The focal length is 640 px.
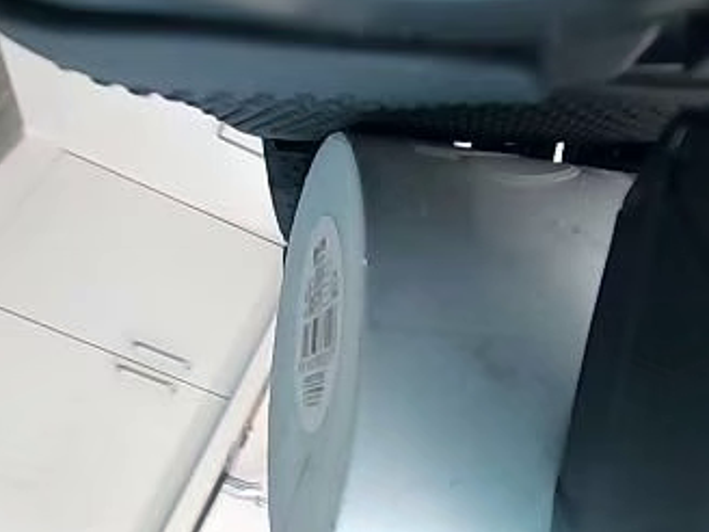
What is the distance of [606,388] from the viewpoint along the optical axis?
5.8cm

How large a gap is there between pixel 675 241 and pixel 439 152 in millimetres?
40

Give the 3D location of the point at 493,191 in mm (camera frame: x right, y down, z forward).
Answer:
(17, -9, 79)

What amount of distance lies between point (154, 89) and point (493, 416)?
48 mm

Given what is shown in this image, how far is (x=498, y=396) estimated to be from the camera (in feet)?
0.227

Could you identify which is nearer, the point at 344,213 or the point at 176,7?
the point at 176,7

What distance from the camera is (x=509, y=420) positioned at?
69mm

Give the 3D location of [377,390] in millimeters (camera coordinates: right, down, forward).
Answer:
(2, 13, 69)

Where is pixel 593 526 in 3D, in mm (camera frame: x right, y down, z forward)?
(23, 25, 60)

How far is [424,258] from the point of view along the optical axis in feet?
0.239

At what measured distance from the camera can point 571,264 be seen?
7.3cm

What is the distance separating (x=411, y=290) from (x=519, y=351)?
1.4 centimetres

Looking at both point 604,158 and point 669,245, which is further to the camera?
point 604,158

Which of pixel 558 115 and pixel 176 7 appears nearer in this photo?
pixel 176 7

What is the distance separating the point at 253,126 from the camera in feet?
0.305

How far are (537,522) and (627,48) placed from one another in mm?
50

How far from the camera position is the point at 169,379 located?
156.4cm

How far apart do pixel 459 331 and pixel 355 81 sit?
0.029 m

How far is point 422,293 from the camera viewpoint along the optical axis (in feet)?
0.234

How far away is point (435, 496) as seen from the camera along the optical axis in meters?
0.069

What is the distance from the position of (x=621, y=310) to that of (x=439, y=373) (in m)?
0.022
